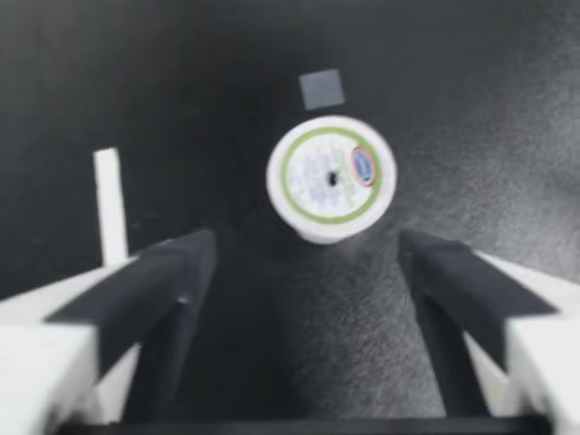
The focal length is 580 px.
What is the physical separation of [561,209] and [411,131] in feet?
0.242

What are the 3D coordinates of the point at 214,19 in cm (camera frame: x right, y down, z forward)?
(-4.5, -9.4, 27.7)

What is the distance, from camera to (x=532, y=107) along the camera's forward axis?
26.5 centimetres

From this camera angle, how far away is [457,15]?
0.277 m

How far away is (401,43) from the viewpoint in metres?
0.273

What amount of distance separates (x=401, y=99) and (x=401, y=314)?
98 millimetres

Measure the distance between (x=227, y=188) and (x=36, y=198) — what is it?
0.279 ft

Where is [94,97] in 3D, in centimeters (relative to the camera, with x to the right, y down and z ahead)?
(-9.9, -5.4, 26.8)

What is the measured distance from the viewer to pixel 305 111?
0.266m

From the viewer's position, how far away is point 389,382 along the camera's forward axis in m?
0.237

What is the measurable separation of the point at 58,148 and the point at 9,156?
0.022m

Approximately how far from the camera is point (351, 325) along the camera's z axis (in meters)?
0.242

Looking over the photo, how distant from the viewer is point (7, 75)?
271mm

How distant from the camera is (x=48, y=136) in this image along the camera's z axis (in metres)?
0.263

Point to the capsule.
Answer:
(331, 176)
